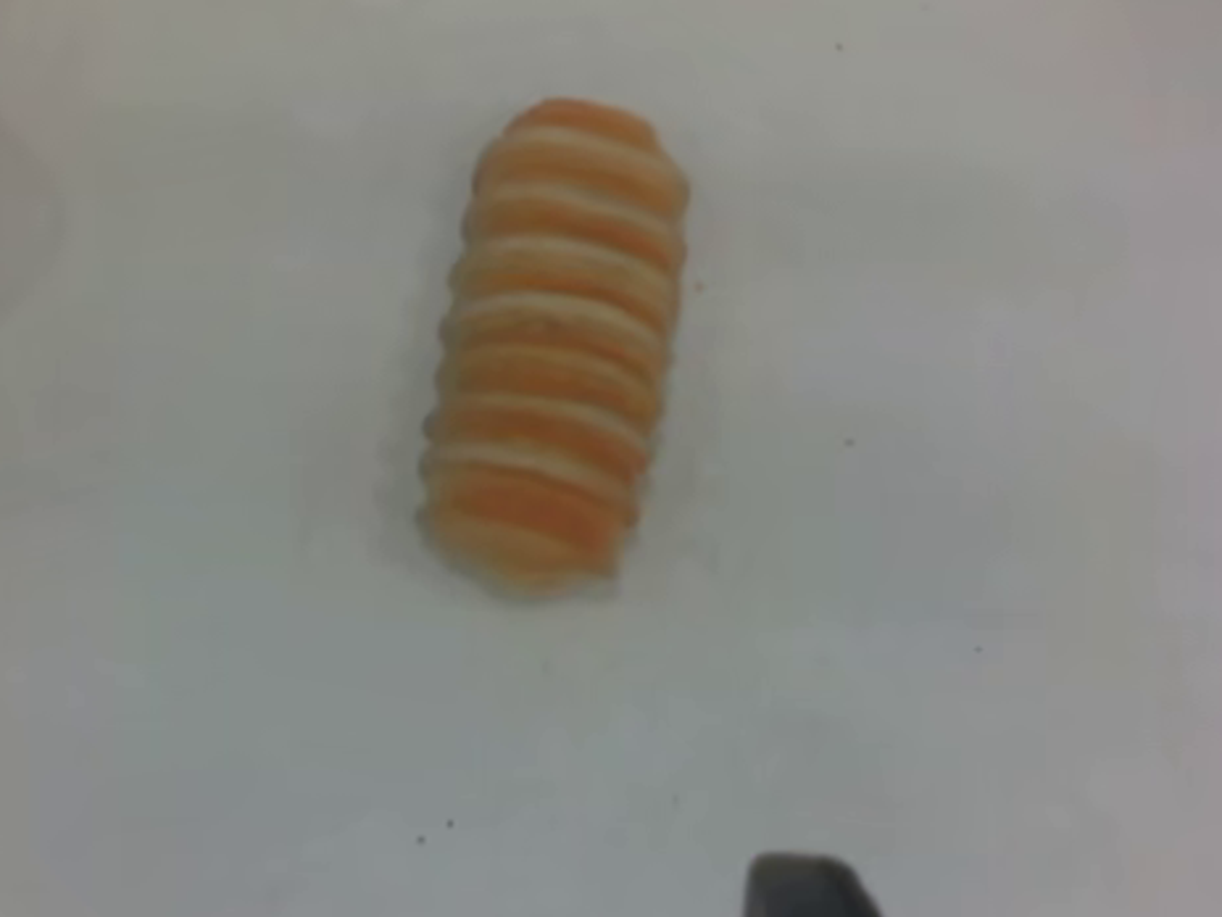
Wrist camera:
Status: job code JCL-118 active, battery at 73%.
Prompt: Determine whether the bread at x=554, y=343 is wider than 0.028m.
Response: Yes.

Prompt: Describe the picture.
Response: A ridged, oblong orange and cream item that looks like a bread roll or toy food lies on a pale surface with a few tiny specks, and a dark gripper tip shows at the bottom edge.

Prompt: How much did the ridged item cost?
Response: Can't tell from the photo.

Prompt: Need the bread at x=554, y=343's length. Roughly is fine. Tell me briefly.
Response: It's 0.14m long.

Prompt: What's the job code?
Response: The job code is JCL-118.

